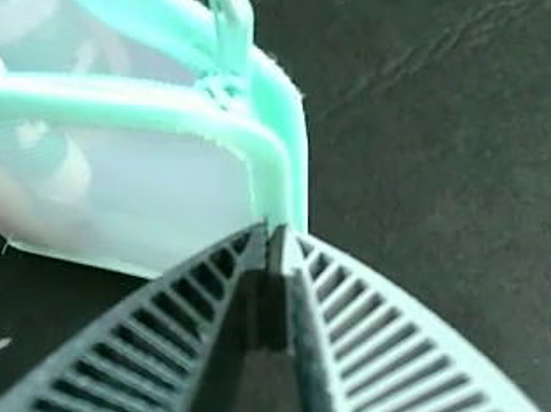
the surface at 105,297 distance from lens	0.34 m.
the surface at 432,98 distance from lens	0.39 m.
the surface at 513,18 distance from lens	0.41 m.
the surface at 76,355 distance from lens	0.10 m.
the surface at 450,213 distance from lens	0.38 m.
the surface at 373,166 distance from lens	0.37 m.
